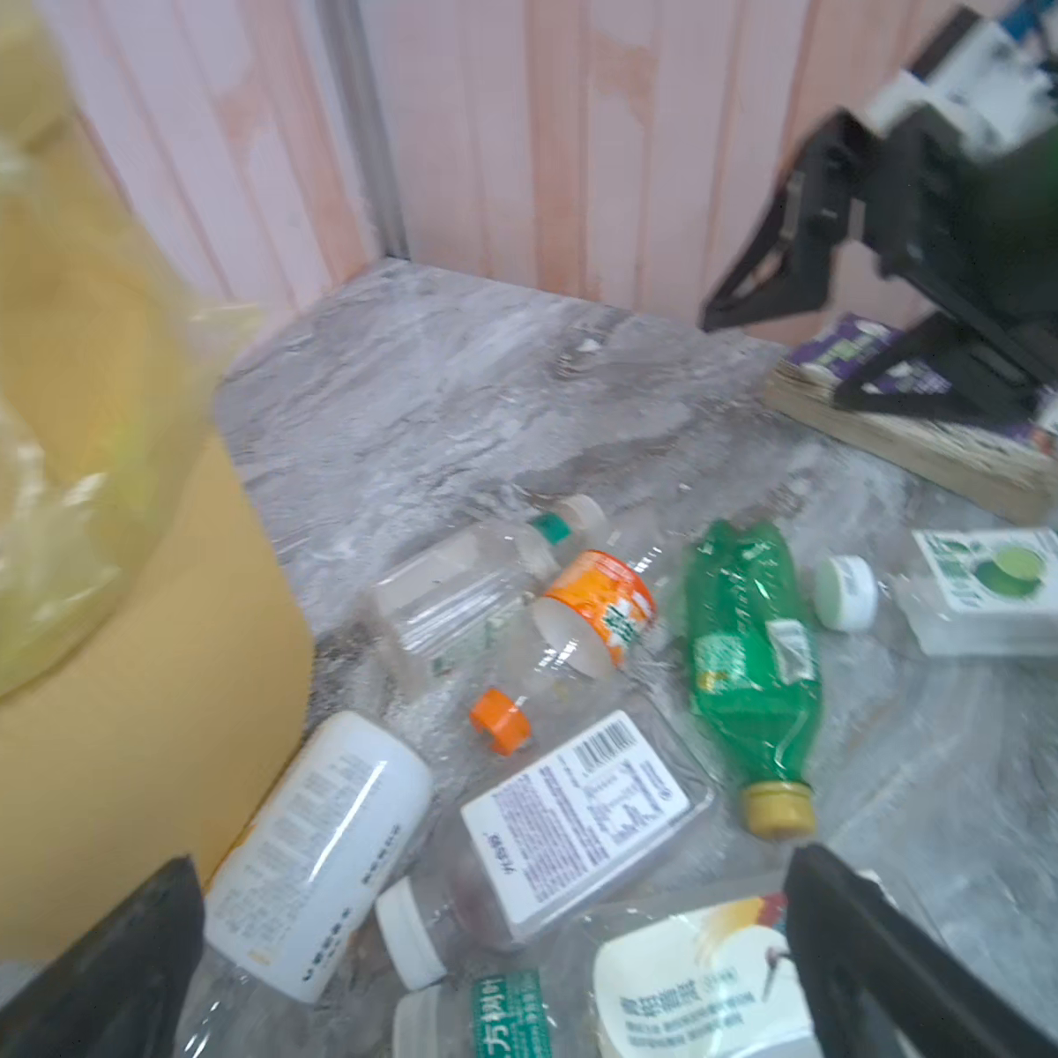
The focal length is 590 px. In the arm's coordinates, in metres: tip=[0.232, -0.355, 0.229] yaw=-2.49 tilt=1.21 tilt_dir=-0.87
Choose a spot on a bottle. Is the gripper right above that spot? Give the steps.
Bottle: at (450, 597)
Spot straight below the gripper: (564, 1025)
Gap right in the image: about -0.047 m
Gap up in the image: about 0.169 m
Image right, in the arm's axes = (cos(yaw), sin(yaw)) = (cos(-2.49), sin(-2.49)) = (-0.795, -0.606)
Image up, in the arm's axes = (-sin(yaw), cos(yaw)) = (0.606, -0.795)
Move = gap right * image right + gap up * image up = -0.047 * (-0.795, -0.606) + 0.169 * (0.606, -0.795) = (0.140, -0.106) m
Target = tip + move = (0.232, -0.355) + (0.140, -0.106) = (0.372, -0.461) m
Length of the move = sqrt(0.140^2 + (-0.106)^2) = 0.176 m
Lined up (within 0.02 m)? 0.176 >= 0.02, so no
